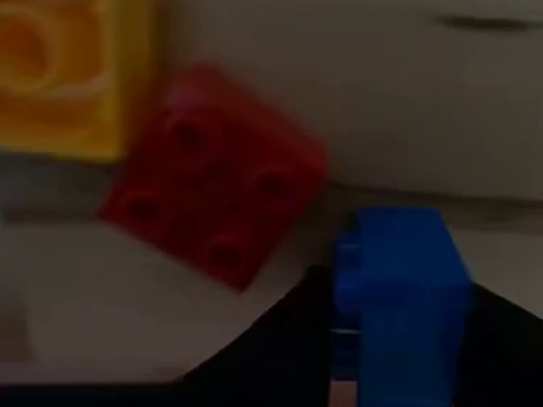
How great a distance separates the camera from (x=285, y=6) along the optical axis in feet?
0.29

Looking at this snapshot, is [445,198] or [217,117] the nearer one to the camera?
[217,117]

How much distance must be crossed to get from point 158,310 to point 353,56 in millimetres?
79

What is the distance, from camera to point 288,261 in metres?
0.11

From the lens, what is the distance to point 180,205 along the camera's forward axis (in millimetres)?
85

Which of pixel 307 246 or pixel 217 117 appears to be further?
pixel 307 246

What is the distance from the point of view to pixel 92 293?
0.12 metres

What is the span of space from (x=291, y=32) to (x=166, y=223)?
0.04 meters

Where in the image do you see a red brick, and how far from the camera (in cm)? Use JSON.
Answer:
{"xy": [214, 173], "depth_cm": 8.3}

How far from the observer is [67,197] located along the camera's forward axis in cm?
11.1

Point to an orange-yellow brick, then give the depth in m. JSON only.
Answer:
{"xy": [7, 55], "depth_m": 0.079}

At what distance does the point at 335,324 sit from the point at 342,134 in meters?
0.04

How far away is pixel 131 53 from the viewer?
0.08 m

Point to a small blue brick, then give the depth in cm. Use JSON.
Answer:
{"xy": [404, 252], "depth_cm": 8.3}

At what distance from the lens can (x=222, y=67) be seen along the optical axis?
0.313ft

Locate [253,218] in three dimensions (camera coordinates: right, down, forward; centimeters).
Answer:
(-0.3, 0.3, 8.6)

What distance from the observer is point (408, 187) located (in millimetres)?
102

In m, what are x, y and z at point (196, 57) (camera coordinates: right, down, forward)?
(-0.015, -0.030, 0.095)

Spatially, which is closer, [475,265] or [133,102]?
[133,102]

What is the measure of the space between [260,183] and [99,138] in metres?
0.03
